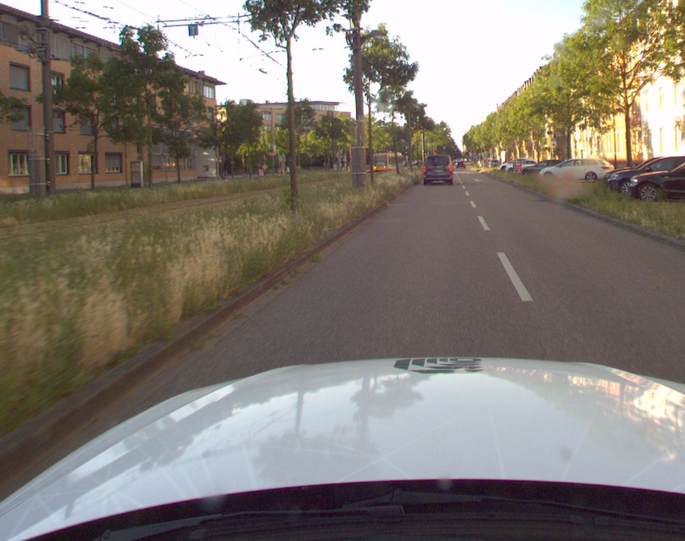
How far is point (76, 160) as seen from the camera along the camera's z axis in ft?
169

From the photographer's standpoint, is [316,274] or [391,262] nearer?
[316,274]

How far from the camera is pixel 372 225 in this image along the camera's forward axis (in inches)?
505

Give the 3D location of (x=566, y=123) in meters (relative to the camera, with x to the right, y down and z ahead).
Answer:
(14.77, -9.33, 32.42)

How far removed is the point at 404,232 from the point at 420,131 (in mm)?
64612

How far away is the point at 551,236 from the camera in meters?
10.1

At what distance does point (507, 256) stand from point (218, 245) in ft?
13.9

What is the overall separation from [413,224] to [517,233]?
9.44 feet

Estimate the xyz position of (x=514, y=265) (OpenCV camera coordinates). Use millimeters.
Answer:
(2448, -39, 7430)

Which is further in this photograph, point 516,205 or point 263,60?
point 263,60

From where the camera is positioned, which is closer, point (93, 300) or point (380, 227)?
point (93, 300)

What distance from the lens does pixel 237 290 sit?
611 cm

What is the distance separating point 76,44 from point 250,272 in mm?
52108

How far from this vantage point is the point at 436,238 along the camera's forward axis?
1040cm

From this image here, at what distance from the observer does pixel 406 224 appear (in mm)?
12732

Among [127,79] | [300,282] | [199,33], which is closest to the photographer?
[300,282]

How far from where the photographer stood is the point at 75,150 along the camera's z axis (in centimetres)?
5062

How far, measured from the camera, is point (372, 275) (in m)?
7.34

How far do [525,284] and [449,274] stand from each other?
1131 millimetres

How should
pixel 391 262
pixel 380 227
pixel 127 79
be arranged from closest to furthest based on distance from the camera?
pixel 391 262, pixel 380 227, pixel 127 79

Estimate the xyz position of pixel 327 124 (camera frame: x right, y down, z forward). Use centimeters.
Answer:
(-176, -1711, 6308)

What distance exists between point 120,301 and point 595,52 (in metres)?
21.9

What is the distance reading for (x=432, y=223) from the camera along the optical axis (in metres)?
12.7
